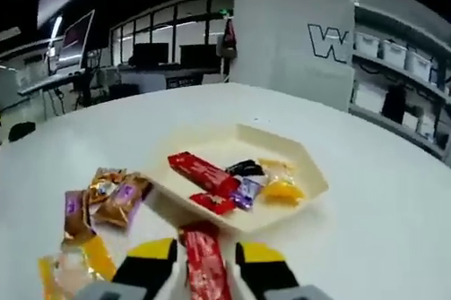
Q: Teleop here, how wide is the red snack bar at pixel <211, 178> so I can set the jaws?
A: 2.7 cm
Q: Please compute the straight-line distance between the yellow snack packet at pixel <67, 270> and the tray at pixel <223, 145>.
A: 27.1 cm
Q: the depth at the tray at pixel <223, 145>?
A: 30.4 cm
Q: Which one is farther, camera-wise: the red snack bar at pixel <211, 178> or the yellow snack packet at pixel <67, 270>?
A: the red snack bar
